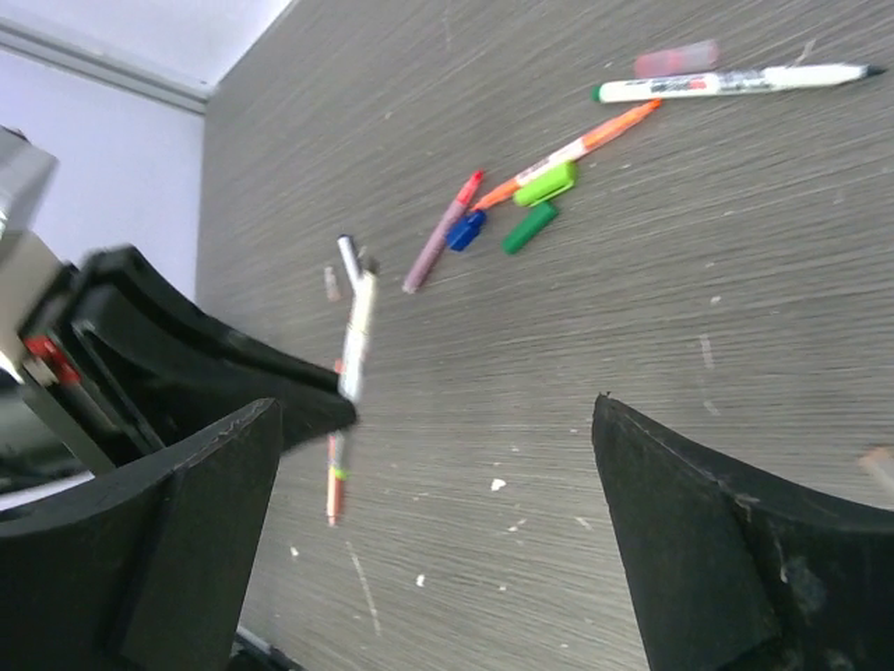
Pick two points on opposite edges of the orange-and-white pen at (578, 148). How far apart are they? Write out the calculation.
True size ~ 13.3 cm
Endpoints: (474, 210), (659, 100)
Apparent size = sqrt((659 - 474)**2 + (210 - 100)**2) = 215 px
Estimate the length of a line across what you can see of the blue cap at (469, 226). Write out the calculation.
True size ~ 3.4 cm
Endpoints: (449, 247), (484, 212)
Apparent size = sqrt((484 - 449)**2 + (247 - 212)**2) = 49 px
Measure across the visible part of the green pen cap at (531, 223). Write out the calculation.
True size ~ 4.2 cm
Endpoints: (503, 249), (553, 204)
Apparent size = sqrt((553 - 503)**2 + (249 - 204)**2) = 67 px
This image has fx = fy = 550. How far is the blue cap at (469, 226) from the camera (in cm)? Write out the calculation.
Depth = focal length * true size / apparent size = 550 * 3.4 / 49 = 38.2 cm
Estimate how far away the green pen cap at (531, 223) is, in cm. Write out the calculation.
Depth = focal length * true size / apparent size = 550 * 4.2 / 67 = 34.5 cm
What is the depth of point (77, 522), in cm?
6.9
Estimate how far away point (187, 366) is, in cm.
21.6
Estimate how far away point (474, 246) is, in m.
0.38
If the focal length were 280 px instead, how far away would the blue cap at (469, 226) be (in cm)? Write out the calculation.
Depth = focal length * true size / apparent size = 280 * 3.4 / 49 = 19.4 cm
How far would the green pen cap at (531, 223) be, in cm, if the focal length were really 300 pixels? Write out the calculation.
Depth = focal length * true size / apparent size = 300 * 4.2 / 67 = 18.8 cm
